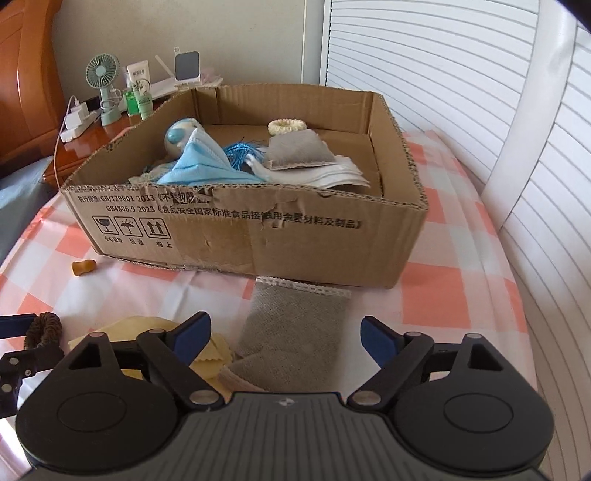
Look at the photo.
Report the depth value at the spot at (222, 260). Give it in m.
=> 0.186 m
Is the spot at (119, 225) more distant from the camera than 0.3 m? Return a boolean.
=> False
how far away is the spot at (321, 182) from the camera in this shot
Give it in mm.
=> 215 mm
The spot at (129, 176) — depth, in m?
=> 0.236 m
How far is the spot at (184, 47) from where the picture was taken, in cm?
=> 65.5 cm
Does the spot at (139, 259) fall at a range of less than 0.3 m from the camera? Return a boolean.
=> True
